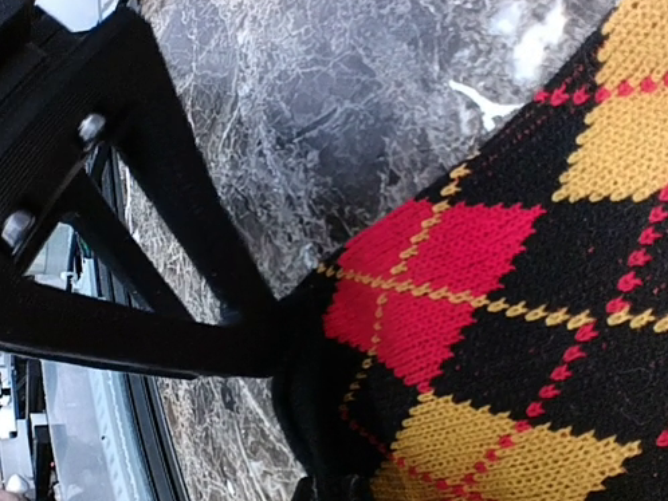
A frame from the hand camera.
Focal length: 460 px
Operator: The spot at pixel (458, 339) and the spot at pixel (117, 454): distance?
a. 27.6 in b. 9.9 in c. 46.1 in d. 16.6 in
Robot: b
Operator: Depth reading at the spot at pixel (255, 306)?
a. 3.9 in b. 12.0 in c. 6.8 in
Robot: a
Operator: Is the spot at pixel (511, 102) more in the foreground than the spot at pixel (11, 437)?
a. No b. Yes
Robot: b
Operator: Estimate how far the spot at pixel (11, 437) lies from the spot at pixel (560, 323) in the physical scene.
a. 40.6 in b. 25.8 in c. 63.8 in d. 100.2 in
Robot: a
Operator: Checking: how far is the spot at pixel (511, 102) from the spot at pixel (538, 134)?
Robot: 0.6 in
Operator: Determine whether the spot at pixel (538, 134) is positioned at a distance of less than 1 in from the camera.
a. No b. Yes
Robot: a
